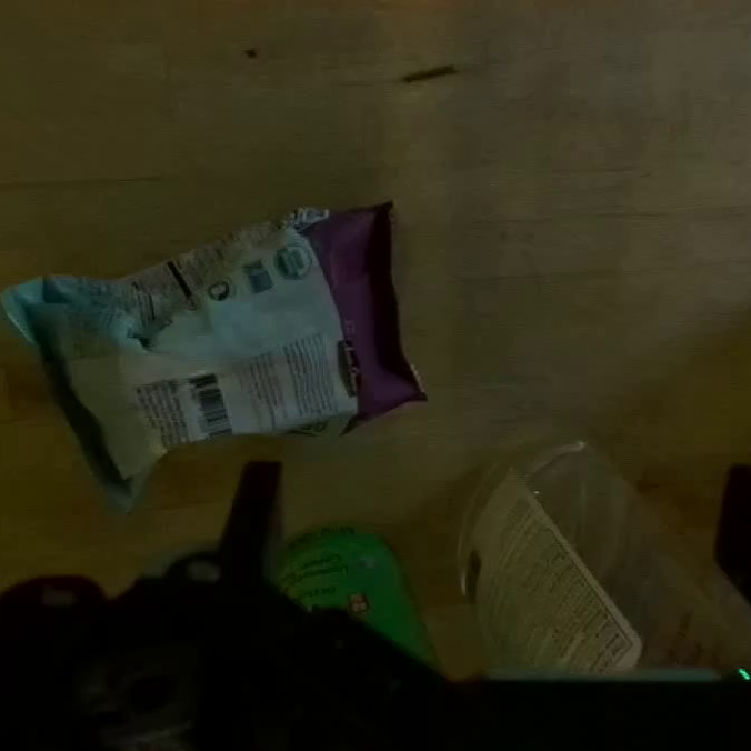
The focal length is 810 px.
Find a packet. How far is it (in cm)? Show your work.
Pixel: (237, 342)
Opposite edges: (56, 399), (397, 309)
Size in the image = √((397 − 56)² + (399 − 309)²) = 353 px
True size ≈ 12.8 cm
Depth = focal length × true size / size in the image = 810 × 12.8 / 353 = 29.4 cm
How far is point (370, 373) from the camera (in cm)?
30.0
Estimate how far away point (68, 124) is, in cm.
29.5
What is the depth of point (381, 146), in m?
0.311
